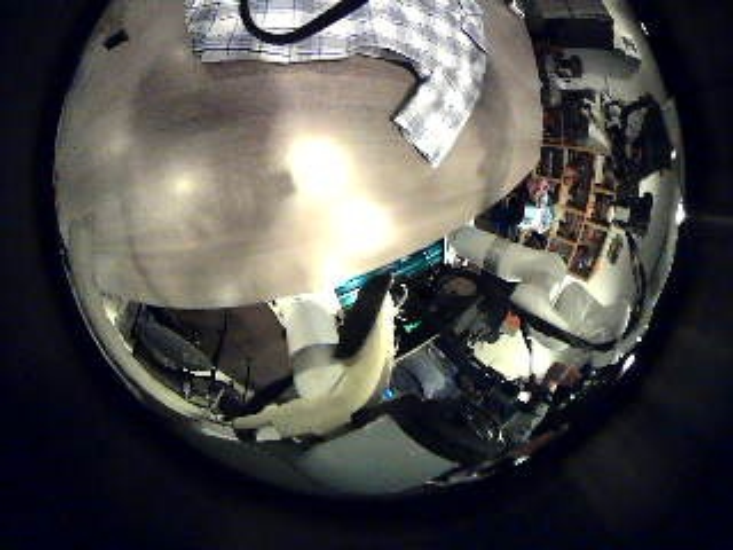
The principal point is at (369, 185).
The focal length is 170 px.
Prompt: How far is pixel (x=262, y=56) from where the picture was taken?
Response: 12.8cm

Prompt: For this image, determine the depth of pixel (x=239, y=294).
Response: 17.3cm

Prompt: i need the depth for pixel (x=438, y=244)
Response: 45.7cm

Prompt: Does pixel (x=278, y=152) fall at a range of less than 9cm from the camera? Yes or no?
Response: no

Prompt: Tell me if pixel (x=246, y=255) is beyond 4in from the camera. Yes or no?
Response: yes

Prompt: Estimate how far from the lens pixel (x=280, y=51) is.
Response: 13.3cm

